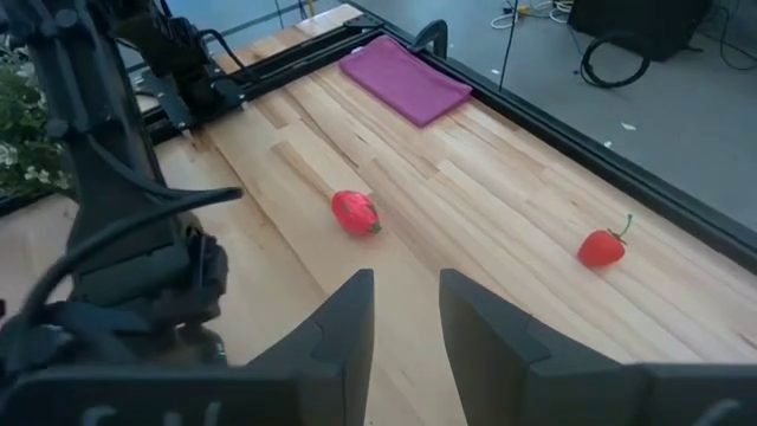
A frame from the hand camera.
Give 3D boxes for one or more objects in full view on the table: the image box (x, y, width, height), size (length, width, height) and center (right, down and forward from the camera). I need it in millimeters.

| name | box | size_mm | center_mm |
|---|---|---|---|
| red strawberry | [577, 214, 56, 53] | [59, 36, 34] | [261, 42, 439] |
| red strawberry | [331, 191, 50, 44] | [59, 43, 45] | [-28, 6, 478] |

